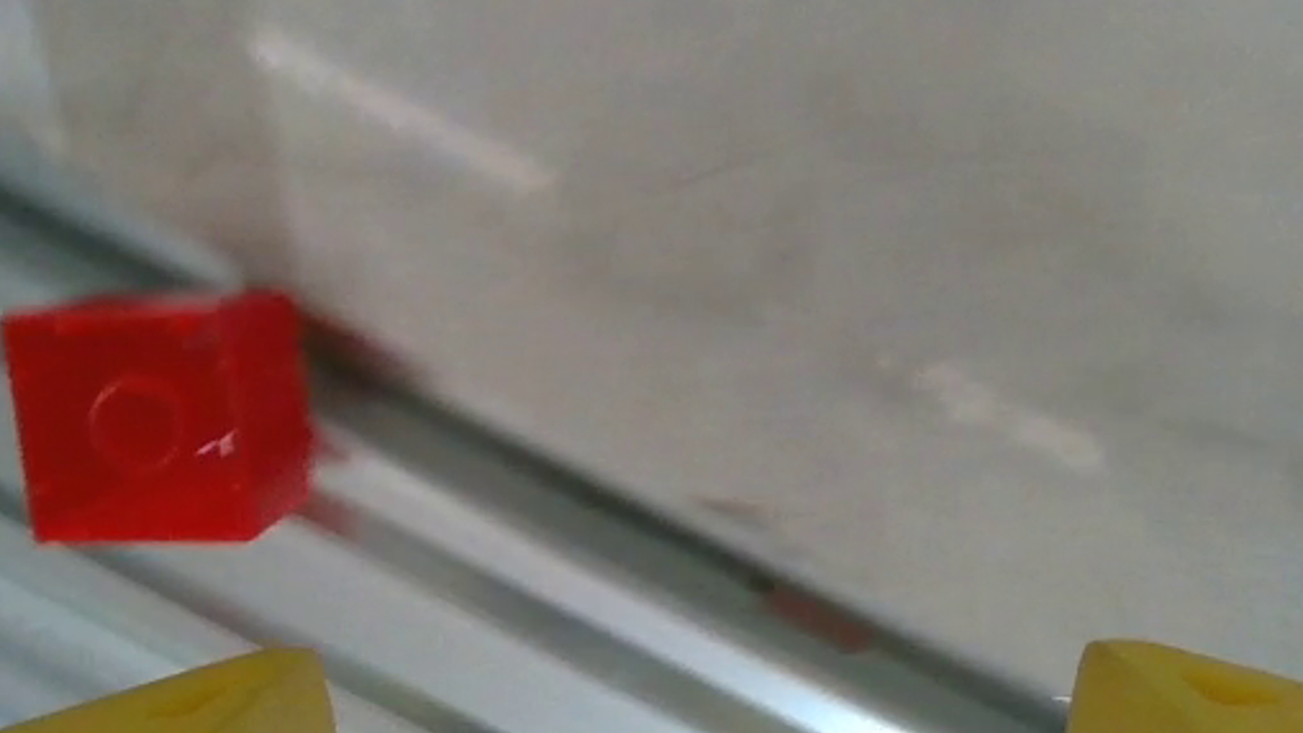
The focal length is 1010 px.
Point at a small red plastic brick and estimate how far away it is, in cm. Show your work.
Position in the image: (160, 406)
Endpoints: (153, 299), (161, 539)
Apparent size = √((161 - 153)² + (539 - 299)²) = 240 px
Physical size ≈ 3.3 cm
Depth = focal length · physical size / apparent size = 1010 · 3.3 / 240 = 13.9 cm
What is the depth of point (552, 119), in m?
0.130
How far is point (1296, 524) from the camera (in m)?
0.132
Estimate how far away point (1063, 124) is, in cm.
11.9
